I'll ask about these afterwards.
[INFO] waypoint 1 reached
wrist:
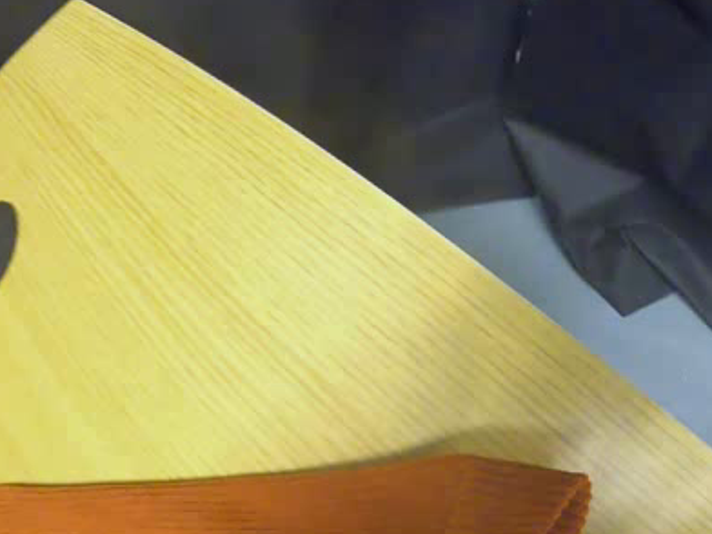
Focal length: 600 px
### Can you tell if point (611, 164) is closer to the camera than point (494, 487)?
No

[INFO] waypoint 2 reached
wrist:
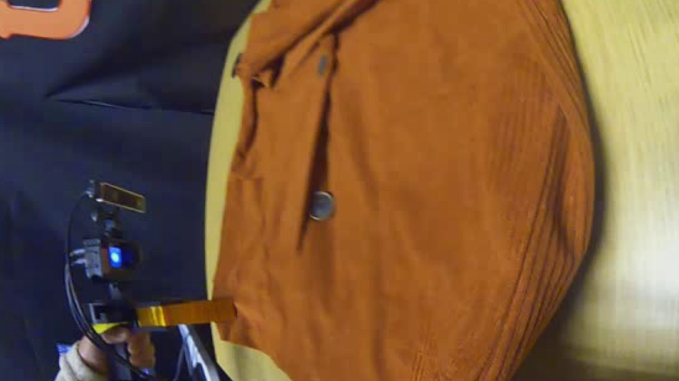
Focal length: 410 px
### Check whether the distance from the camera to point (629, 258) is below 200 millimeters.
Yes

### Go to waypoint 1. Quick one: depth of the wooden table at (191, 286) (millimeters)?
208 millimeters

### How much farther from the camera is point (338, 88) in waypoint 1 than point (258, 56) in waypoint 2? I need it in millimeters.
83 millimeters

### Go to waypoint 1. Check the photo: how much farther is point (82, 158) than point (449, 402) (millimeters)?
94 millimeters

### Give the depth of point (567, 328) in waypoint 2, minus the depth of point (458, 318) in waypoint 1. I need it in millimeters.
-47 millimeters

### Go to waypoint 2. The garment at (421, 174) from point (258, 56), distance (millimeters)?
300 millimeters

